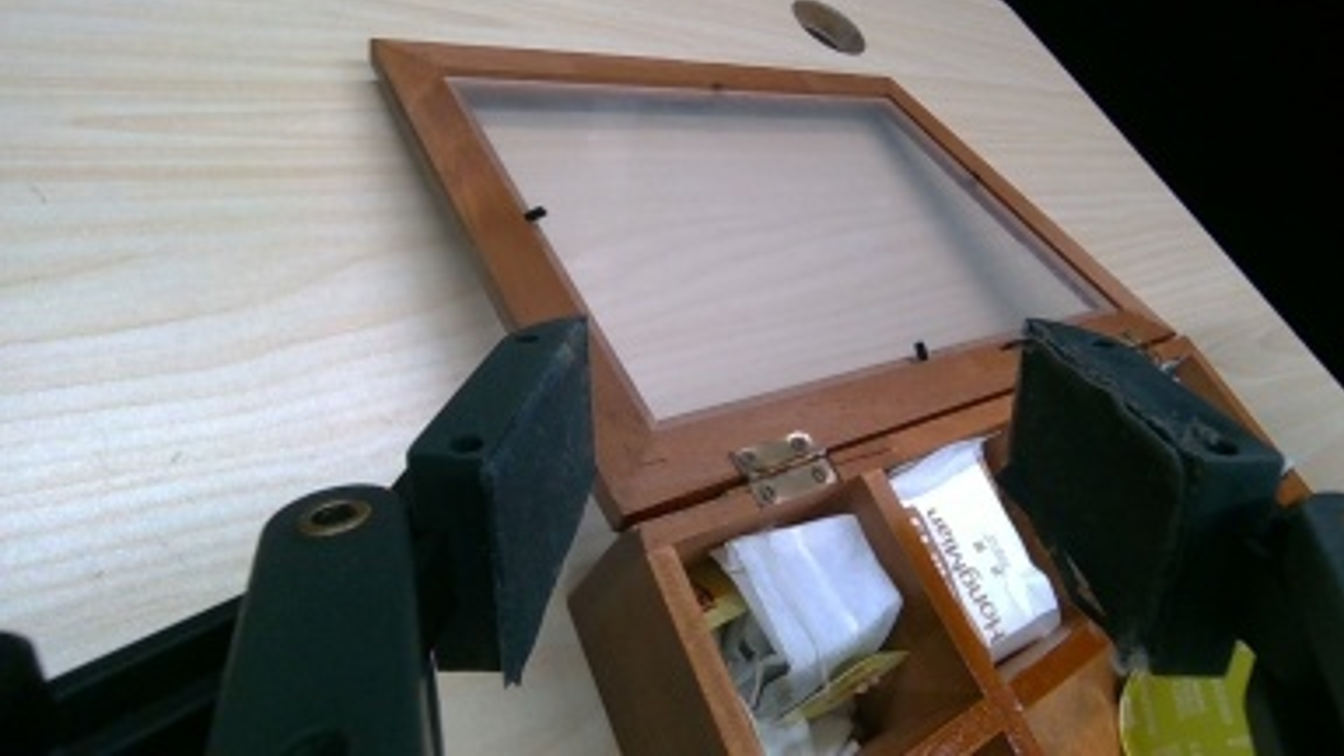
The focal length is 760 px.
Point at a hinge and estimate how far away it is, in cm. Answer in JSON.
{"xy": [785, 467], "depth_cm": 18.1}
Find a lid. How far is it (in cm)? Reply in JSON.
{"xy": [806, 267], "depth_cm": 30.8}
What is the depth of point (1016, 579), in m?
0.211
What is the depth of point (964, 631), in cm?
17.4
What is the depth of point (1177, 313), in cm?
43.7
